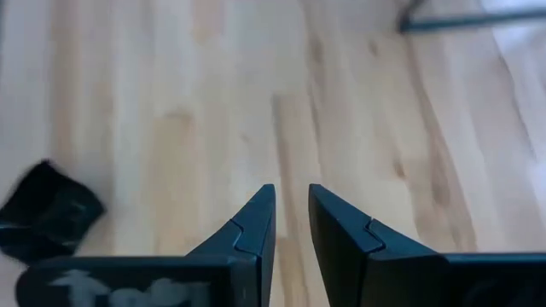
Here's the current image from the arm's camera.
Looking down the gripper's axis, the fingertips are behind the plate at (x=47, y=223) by 14.1 centimetres.
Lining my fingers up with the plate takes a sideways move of 24.1 centimetres left.
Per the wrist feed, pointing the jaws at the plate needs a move down.
